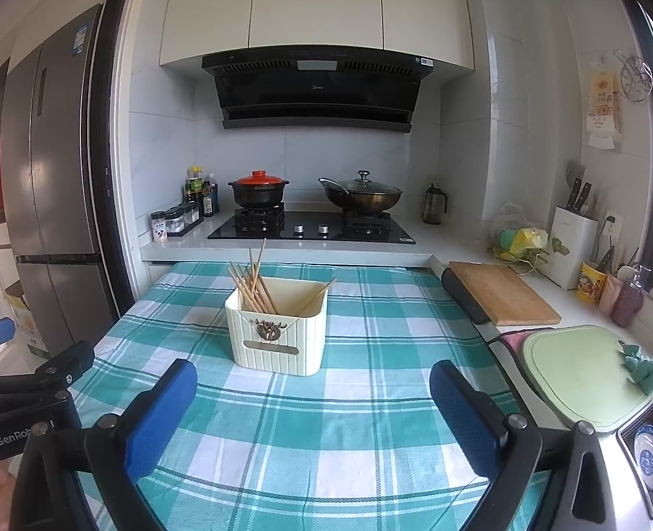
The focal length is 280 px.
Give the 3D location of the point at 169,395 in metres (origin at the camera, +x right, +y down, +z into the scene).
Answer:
(-0.060, 0.050, 0.088)

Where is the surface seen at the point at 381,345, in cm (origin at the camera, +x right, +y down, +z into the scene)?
(11.4, 16.2, 55.6)

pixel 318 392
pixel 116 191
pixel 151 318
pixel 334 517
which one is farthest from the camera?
pixel 116 191

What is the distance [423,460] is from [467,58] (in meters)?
1.289

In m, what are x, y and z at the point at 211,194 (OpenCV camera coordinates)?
(-0.560, -0.352, 1.282)

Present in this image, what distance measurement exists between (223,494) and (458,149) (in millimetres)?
1366

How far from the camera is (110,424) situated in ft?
0.198

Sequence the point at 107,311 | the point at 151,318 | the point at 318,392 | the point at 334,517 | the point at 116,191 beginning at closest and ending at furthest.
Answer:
the point at 334,517 → the point at 318,392 → the point at 151,318 → the point at 116,191 → the point at 107,311

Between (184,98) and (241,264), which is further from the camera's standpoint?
(184,98)

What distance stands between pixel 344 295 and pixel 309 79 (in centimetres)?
92.4

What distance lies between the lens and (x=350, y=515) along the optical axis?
0.778 ft

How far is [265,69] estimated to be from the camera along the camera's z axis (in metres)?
0.939

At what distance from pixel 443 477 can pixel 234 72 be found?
1.379 metres

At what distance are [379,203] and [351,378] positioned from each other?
74.3cm

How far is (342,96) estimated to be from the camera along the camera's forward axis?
1076 millimetres

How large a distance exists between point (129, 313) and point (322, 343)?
0.514m

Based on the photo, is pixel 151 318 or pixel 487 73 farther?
pixel 487 73

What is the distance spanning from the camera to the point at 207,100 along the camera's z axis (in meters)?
1.184

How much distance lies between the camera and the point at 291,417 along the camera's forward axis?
15.09 inches

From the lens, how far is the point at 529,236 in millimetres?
733

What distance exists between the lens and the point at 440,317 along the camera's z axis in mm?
655

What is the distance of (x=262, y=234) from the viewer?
1.029 meters

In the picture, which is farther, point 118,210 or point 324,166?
point 324,166
